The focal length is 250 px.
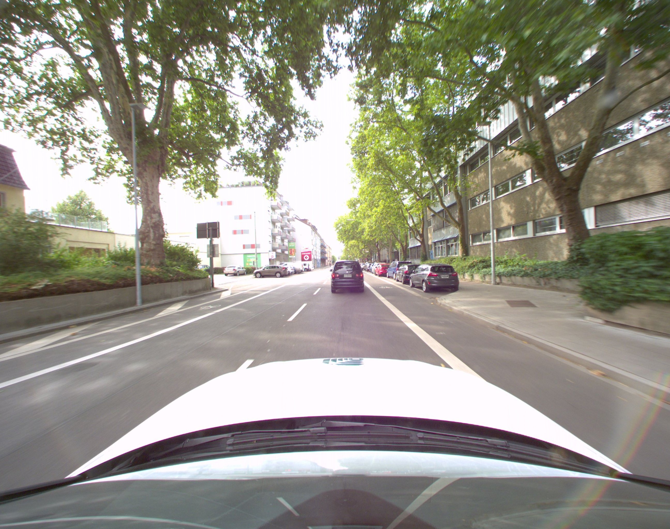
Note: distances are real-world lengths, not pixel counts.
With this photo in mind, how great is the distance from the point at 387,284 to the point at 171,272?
13.2 meters

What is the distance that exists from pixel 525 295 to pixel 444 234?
2473cm

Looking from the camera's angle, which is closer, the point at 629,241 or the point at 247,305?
the point at 629,241

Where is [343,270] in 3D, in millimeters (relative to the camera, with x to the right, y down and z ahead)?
(195, 373, 12466)

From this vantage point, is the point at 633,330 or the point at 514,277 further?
the point at 514,277

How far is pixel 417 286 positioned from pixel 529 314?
31.9 feet

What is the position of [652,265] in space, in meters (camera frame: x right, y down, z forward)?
(5.38, 0.05, 4.31)

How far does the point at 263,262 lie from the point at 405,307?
4310cm

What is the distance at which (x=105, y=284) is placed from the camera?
9761mm

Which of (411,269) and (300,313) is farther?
(411,269)

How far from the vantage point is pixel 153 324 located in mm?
7571

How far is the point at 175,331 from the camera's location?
6.50 m

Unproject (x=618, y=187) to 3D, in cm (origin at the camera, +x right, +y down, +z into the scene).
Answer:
(1371, -364, 1231)

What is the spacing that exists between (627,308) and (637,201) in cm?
1170

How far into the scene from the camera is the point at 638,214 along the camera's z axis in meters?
11.7

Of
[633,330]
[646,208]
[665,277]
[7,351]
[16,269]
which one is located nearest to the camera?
[665,277]

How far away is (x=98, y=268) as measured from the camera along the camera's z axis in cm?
1213

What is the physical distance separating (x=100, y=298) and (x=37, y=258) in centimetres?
242

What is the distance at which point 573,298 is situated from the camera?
18.8 ft

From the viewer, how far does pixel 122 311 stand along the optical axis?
9897 mm

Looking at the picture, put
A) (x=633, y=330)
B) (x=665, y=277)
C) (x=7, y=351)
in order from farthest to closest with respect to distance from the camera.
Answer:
(x=7, y=351) → (x=633, y=330) → (x=665, y=277)

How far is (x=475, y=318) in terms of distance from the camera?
6.73 metres

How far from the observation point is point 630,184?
1183 cm
